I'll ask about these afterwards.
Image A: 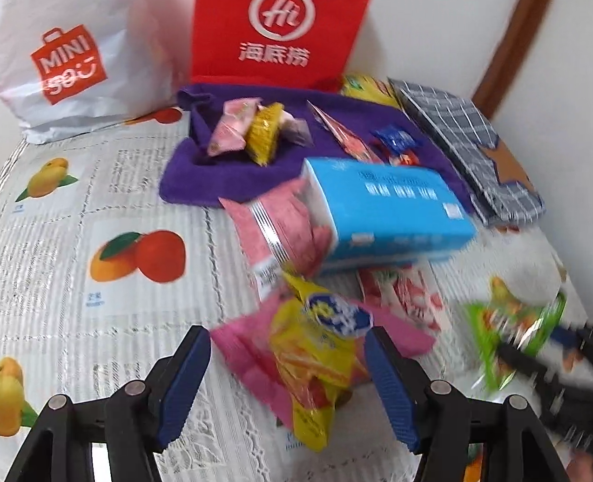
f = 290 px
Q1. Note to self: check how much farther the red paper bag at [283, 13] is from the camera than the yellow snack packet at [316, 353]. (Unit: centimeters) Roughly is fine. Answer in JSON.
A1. {"value_cm": 15}

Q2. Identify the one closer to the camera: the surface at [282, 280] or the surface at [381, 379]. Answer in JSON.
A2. {"value": "surface at [381, 379]"}

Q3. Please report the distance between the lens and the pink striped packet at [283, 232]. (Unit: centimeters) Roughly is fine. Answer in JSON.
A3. {"value_cm": 19}

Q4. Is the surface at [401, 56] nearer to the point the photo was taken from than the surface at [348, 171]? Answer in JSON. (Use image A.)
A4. {"value": false}

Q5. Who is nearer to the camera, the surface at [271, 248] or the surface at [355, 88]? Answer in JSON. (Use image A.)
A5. {"value": "surface at [271, 248]"}

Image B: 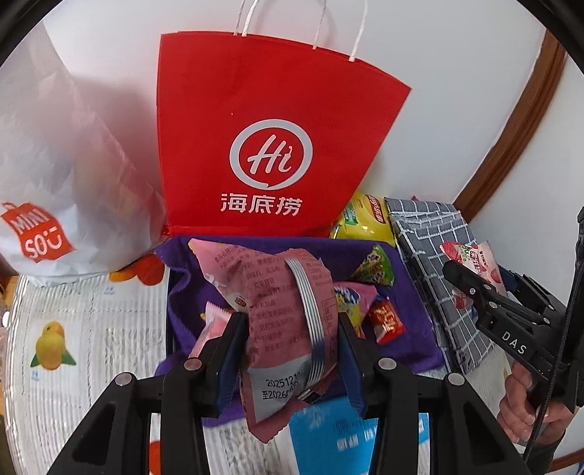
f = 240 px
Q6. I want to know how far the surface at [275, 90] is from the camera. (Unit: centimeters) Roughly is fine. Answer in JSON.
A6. {"value_cm": 18}

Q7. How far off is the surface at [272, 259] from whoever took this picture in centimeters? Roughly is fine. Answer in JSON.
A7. {"value_cm": 11}

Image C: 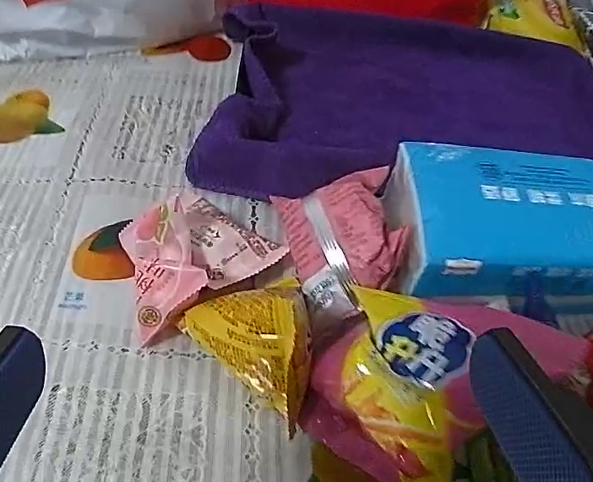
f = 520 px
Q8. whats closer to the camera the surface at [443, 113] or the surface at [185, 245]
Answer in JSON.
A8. {"value": "surface at [185, 245]"}

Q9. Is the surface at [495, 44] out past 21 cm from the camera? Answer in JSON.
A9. {"value": true}

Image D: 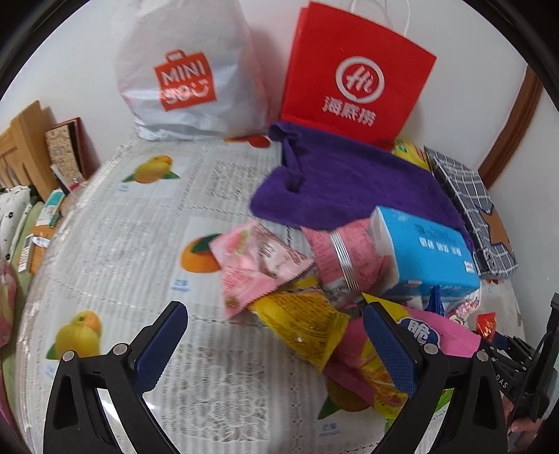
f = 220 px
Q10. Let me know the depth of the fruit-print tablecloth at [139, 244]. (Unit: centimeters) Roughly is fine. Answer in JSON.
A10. {"value_cm": 19}

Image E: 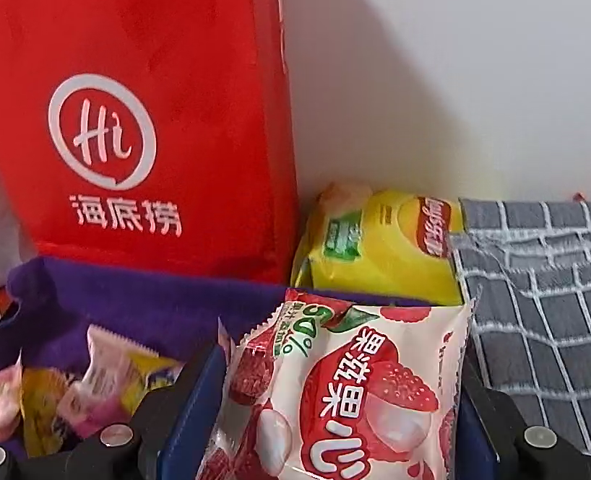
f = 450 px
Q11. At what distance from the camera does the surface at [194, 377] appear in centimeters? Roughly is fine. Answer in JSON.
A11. {"value_cm": 10}

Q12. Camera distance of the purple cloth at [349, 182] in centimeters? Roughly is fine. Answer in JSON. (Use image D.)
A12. {"value_cm": 31}

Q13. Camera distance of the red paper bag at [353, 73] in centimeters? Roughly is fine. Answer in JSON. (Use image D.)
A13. {"value_cm": 25}

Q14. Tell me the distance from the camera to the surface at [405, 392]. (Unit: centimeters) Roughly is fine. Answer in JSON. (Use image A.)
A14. {"value_cm": 7}

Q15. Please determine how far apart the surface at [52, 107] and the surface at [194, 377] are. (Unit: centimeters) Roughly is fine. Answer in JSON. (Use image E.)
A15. {"value_cm": 24}

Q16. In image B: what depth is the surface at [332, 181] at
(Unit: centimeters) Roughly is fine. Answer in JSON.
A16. {"value_cm": 27}

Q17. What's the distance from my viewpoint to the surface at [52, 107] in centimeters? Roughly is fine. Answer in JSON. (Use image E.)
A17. {"value_cm": 25}

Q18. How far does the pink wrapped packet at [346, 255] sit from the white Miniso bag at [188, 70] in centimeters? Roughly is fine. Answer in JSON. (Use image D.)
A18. {"value_cm": 32}

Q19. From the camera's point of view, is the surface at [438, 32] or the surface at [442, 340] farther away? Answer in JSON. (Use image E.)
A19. {"value": "surface at [438, 32]"}

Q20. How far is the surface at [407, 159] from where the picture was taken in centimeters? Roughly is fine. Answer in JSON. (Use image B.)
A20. {"value_cm": 42}

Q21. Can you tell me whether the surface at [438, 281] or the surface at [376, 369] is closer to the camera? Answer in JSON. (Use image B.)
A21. {"value": "surface at [376, 369]"}

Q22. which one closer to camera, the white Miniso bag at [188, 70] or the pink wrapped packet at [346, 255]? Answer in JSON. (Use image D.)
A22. {"value": "pink wrapped packet"}

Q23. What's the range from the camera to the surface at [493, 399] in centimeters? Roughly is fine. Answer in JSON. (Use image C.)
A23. {"value_cm": 10}

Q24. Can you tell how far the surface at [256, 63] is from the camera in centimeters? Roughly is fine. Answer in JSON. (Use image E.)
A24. {"value_cm": 21}

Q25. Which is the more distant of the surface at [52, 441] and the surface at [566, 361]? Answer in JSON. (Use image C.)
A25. {"value": "surface at [52, 441]"}

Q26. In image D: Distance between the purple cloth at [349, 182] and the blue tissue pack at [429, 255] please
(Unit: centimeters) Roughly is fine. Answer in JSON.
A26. {"value_cm": 18}

